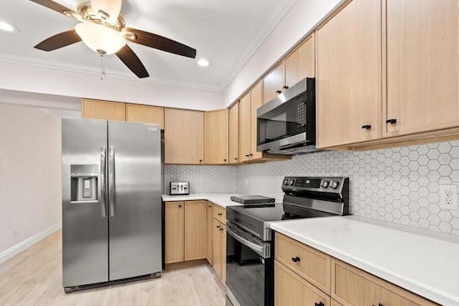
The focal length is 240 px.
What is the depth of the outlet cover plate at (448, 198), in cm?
111.6
